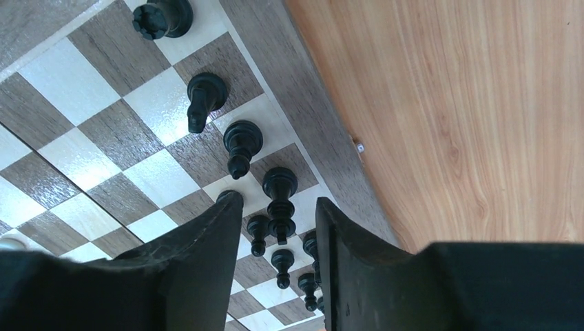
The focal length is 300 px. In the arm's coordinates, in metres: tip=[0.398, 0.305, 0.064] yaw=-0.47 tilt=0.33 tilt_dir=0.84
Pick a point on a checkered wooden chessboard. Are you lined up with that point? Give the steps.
Checkered wooden chessboard: pixel (110, 176)
Where the gripper would land: (277, 199)
Offset right in the image: about -0.090 m
Offset up in the image: about 0.006 m
Image right, in the arm's axes = (cos(yaw), sin(yaw)) = (cos(-0.47), sin(-0.47)) = (0.892, -0.453)
Image up, in the arm's axes = (-sin(yaw), cos(yaw)) = (0.453, 0.892)
Move = offset right * image right + offset up * image up = -0.090 * (0.892, -0.453) + 0.006 * (0.453, 0.892) = (-0.078, 0.046) m
Target = tip + move = (0.398, 0.305) + (-0.078, 0.046) = (0.320, 0.351) m
Distance to move = sqrt((-0.078)^2 + 0.046^2) = 0.091 m
Lined up (within 0.02 m)? 0.091 >= 0.02, so no
